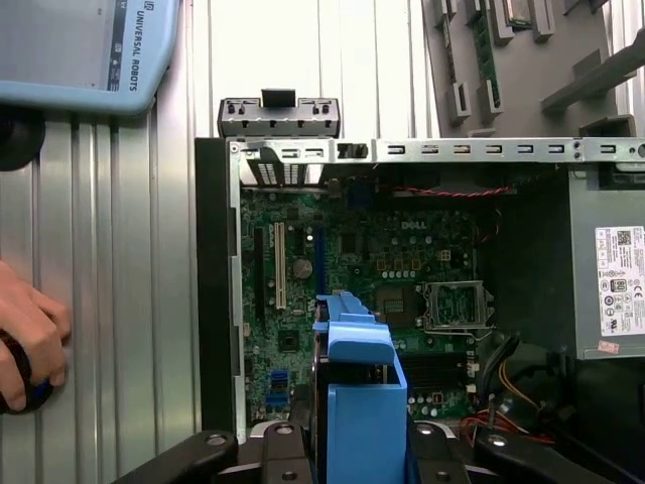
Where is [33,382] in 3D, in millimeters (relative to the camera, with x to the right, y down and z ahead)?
(-265, 124, 361)

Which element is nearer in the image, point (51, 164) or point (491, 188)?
point (491, 188)

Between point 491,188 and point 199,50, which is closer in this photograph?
point 491,188

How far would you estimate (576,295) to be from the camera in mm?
280

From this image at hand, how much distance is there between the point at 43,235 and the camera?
40.6 cm

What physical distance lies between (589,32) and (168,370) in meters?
0.595

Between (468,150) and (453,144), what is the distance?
1.1cm

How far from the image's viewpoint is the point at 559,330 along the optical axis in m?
0.296

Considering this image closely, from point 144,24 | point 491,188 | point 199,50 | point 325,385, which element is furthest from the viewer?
point 199,50

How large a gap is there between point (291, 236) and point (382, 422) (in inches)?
12.02

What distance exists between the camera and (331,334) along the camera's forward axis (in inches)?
4.65

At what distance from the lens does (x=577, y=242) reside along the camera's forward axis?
281 millimetres

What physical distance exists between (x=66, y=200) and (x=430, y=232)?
380 millimetres

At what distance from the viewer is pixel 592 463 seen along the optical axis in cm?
34.9

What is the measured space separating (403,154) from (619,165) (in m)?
0.153

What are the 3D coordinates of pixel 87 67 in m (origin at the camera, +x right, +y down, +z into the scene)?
(-0.230, -0.176, 0.385)

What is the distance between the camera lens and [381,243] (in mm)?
412

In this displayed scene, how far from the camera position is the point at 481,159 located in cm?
26.1

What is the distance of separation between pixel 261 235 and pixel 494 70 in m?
0.295

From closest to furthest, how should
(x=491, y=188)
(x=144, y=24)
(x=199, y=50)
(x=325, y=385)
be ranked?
(x=325, y=385)
(x=491, y=188)
(x=144, y=24)
(x=199, y=50)

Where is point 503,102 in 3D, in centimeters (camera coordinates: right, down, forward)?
(20.0, -16.0, 43.6)

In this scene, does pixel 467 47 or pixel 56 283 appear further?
pixel 467 47

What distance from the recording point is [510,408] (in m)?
0.421
